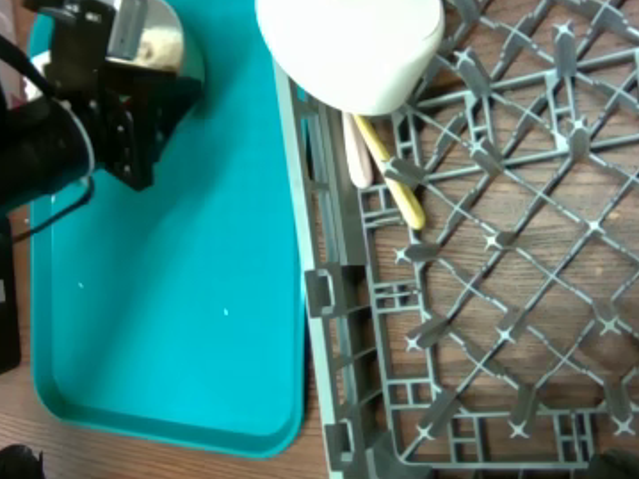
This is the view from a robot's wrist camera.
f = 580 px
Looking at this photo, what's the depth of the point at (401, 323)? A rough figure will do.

17 inches

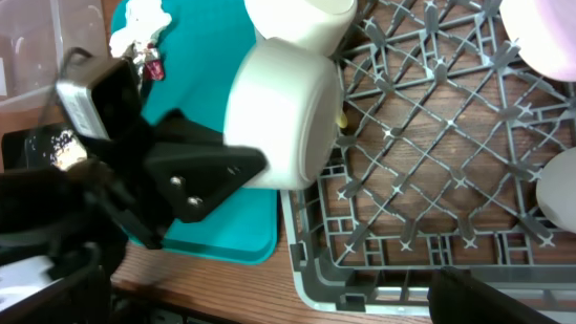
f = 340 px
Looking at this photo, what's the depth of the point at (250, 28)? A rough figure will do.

18 inches

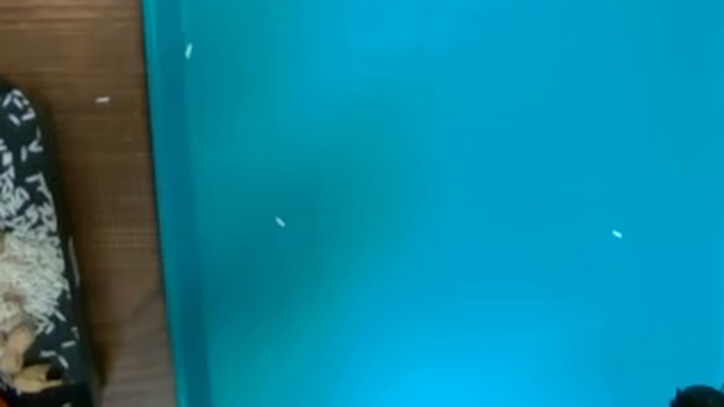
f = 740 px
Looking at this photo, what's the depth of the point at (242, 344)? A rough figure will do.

15 inches

